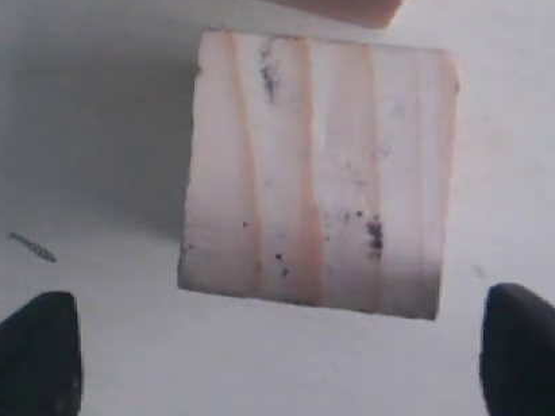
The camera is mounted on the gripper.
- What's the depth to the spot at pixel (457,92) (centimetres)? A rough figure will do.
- approximately 12 centimetres
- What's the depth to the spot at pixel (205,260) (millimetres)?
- approximately 127 millimetres
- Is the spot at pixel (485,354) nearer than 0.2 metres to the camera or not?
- yep
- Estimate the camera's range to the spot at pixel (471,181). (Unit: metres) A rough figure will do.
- approximately 0.17 metres
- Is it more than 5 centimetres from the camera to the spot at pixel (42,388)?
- yep
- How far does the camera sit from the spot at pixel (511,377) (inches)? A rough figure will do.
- approximately 4 inches
